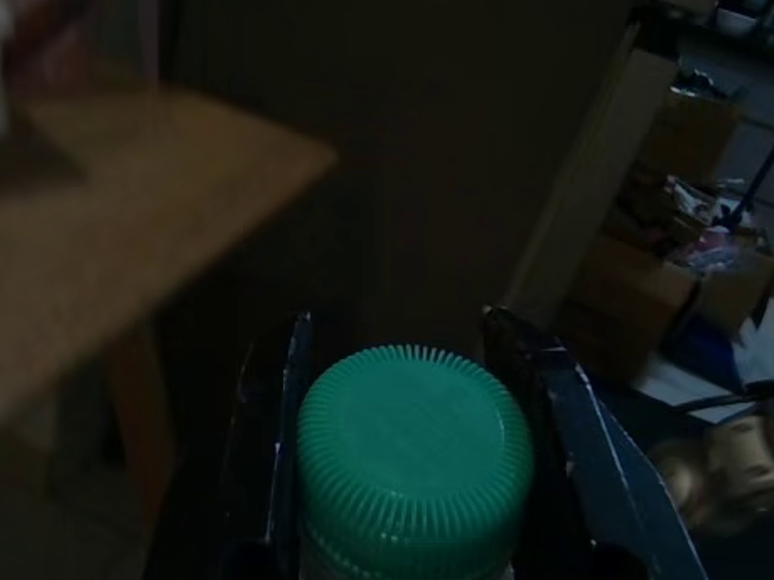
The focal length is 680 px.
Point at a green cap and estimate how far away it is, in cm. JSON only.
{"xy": [415, 461], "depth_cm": 7.5}
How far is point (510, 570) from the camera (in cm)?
8.5
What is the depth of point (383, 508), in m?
0.071
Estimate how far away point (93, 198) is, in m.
0.394
